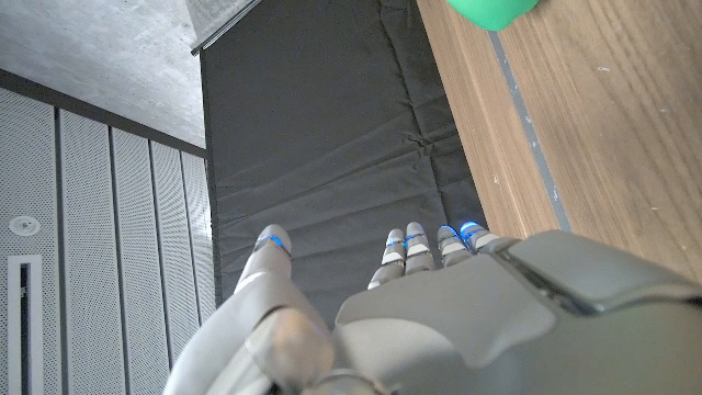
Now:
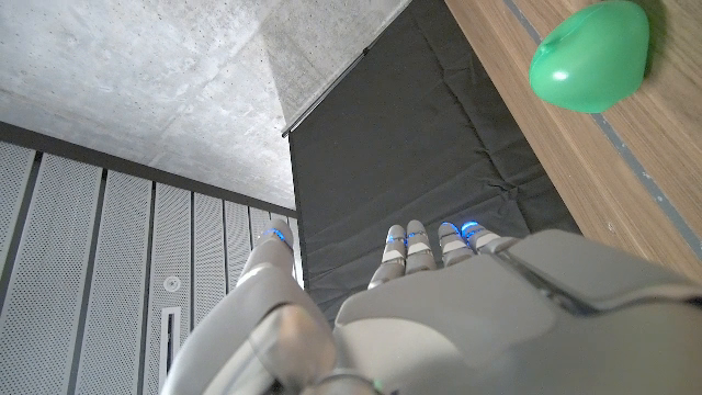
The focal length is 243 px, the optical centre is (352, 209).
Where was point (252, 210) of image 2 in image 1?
[155, 145]
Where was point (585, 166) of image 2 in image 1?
[485, 116]
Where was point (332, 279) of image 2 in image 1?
[245, 227]
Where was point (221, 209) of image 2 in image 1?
[106, 137]
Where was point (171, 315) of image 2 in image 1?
[26, 265]
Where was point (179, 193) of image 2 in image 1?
[32, 106]
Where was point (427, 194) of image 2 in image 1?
[350, 143]
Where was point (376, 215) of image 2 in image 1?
[297, 161]
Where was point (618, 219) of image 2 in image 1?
[501, 172]
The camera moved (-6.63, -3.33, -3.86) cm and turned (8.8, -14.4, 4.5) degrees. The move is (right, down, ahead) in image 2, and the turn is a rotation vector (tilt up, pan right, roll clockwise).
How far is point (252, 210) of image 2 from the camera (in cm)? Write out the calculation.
Same point in image 1: (155, 145)
Lens distortion: small
Corrected for the turn = (155, 145) rotated by (-8.8, 14.4, -4.5) degrees = (241, 201)
Parallax in x = 241 - 252 = -11 px
Pixels from centre = 241 - 352 = -111 px
Depth = (focal length * move right - pixels from centre * move ahead) / parallax = (243 * (-6.63) - (-111) * (-3.86)) / (-11) = (-1611.09 - 428.46) / (-11) = -2039.55 / (-11) = 185.4 cm
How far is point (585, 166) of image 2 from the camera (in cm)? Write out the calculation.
Same point in image 1: (485, 116)
Lens distortion: small, but non-square pixels can throw off triangulation
Depth by eye ≈ 34.9 cm
